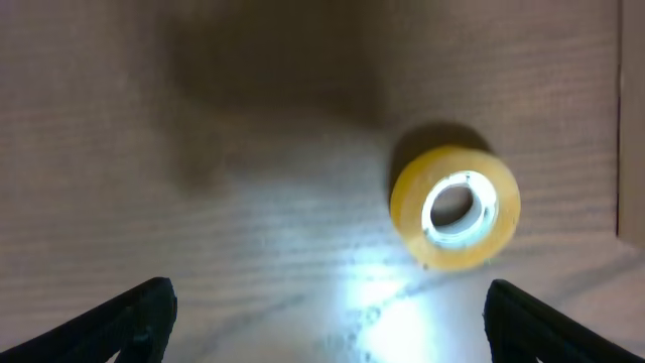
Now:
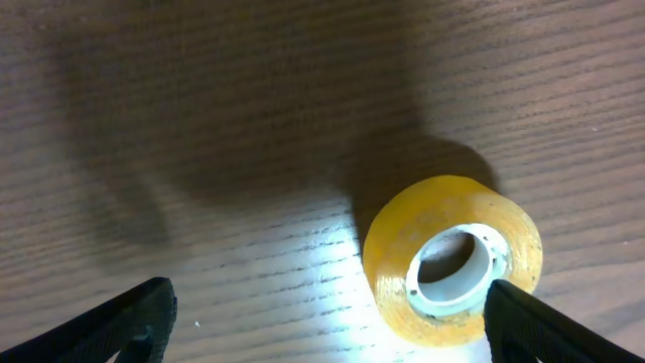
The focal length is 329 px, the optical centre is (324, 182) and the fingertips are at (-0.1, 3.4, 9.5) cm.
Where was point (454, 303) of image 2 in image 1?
[456, 235]
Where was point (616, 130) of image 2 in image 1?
[579, 126]
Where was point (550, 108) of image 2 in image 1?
[532, 105]
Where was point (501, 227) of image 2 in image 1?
[491, 177]
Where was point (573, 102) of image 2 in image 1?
[549, 102]
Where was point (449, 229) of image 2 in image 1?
[455, 176]
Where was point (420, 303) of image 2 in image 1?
[431, 231]
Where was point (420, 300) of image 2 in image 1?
[431, 229]
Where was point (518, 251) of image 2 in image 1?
[503, 199]
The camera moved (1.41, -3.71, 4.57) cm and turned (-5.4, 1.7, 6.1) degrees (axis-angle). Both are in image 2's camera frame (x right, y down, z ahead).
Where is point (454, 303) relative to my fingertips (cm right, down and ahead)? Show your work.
Match in image 1: (456, 235)
Lens distortion: small
With the camera's turn undone = (456, 235) rotated by (5.4, -1.7, -6.1) degrees = (447, 190)
Shift in y = 190 − 303 = -113 px
Pixels from centre = 190 − 182 = 8 px
Depth = (focal length × move down − pixels from centre × move ahead) ÷ shift = (329 × (-3.71) − 8 × 4.57) ÷ (-113) = (-1220.59 − 36.56) ÷ (-113) = -1257.15 ÷ (-113) = 11.1 cm
Right of the camera = (x − centre x) × depth ÷ focal length = (454 − 324) × 11.1 ÷ 329 = 4.4 cm
Down from the camera = (y − centre y) × depth ÷ focal length = (303 − 182) × 11.1 ÷ 329 = 4.1 cm
Offset = (right, down, depth) − fingertips = (4.4, 4.1, 11.1) − (-0.1, 3.4, 9.5) = (4.5, 0.7, 1.6) cm
Is that point where the fingertips would close? maybe
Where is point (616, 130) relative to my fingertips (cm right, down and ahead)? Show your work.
Match in image 1: (579, 126)
Lens distortion: small
With the camera's turn undone = (579, 126) rotated by (5.4, -1.7, -6.1) degrees = (561, 69)
Shift in y = 69 − 130 = -61 px
Pixels from centre = 69 − 182 = -113 px
Depth = (focal length × move down − pixels from centre × move ahead) ÷ shift = (329 × (-3.71) − (-113) × 4.57) ÷ (-61) = (-1220.59 − (-516.41)) ÷ (-61) = -704.18 ÷ (-61) = 11.5 cm
Right of the camera = (x − centre x) × depth ÷ focal length = (616 − 324) × 11.5 ÷ 329 = 10.2 cm
Down from the camera = (y − centre y) × depth ÷ focal length = (130 − 182) × 11.5 ÷ 329 = -1.8 cm
Offset = (right, down, depth) − fingertips = (10.2, -1.8, 11.5) − (-0.1, 3.4, 9.5) = (10.3, -5.2, 2.0) cm
Is that point where the fingertips would close? no
